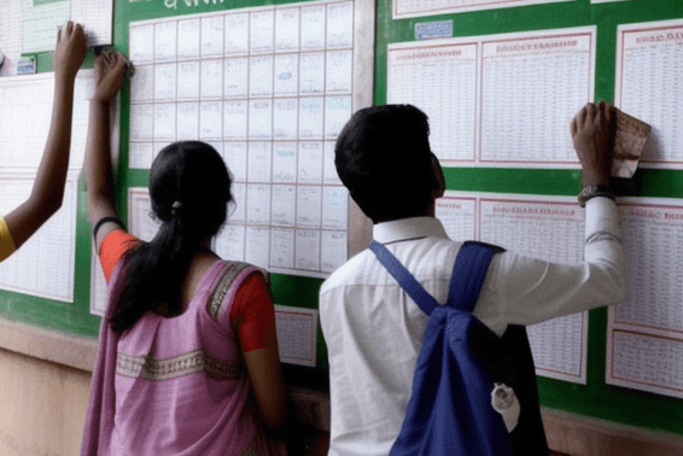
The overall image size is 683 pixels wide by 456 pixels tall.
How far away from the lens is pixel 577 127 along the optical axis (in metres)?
1.49

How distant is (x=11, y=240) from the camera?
1.78 meters

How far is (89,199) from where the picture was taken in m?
2.23

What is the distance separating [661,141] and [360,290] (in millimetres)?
676

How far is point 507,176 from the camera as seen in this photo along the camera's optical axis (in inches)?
64.8

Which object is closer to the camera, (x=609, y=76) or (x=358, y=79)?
(x=609, y=76)

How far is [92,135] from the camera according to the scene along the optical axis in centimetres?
229

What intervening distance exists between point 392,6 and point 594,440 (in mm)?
1060

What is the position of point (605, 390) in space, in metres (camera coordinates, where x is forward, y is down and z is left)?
(1.56, 0.33, -0.54)

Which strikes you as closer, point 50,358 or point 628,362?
point 628,362

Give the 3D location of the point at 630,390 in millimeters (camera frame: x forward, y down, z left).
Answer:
(1525, 323, -575)

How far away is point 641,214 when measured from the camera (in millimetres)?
1490

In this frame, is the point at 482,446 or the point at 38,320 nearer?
the point at 482,446

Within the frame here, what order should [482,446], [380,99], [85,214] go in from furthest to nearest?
1. [85,214]
2. [380,99]
3. [482,446]

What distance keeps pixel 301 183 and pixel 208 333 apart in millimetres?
559

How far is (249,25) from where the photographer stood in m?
2.04

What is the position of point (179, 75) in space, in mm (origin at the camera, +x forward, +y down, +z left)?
(2190, -443, 471)

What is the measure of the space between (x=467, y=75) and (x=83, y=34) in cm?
132

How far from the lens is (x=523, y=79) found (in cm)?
161

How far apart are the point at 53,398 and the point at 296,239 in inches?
44.8

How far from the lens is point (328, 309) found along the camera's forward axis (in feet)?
4.31

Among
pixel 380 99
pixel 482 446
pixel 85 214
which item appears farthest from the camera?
pixel 85 214

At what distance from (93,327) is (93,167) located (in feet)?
1.72
